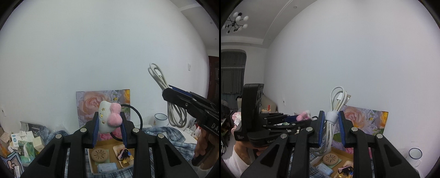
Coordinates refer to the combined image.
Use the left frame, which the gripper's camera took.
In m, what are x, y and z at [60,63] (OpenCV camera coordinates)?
(-0.257, -0.152, 0.372)

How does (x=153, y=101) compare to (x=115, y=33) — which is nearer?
(x=115, y=33)

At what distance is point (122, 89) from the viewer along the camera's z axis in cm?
46.5

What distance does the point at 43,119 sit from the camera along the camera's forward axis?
394 millimetres

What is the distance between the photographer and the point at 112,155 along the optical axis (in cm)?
32.7

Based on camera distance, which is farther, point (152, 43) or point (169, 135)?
point (152, 43)

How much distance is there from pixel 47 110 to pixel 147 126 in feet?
2.258

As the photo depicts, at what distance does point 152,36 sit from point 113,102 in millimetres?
545

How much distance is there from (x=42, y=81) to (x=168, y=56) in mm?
907

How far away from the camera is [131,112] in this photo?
1.768ft

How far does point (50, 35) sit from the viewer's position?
31.2cm

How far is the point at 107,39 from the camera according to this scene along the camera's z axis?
0.406 meters

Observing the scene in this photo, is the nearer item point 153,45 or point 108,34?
point 108,34

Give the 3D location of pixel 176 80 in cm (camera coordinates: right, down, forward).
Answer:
(62.2, -11.0, 59.7)

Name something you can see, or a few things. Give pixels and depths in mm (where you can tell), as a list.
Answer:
- white plush hair tie [106, 120]
- white enamel mug [160, 119]: 473 mm
- round tan perforated disc [99, 155]: 303 mm
- rumpled blue plaid cloth [166, 135]
- open cardboard box [109, 157]: 313 mm
- pale blue packet [107, 167]

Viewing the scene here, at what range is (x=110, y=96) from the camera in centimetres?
45.0

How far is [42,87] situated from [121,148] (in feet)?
1.789

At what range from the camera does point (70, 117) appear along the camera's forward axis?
0.439 m
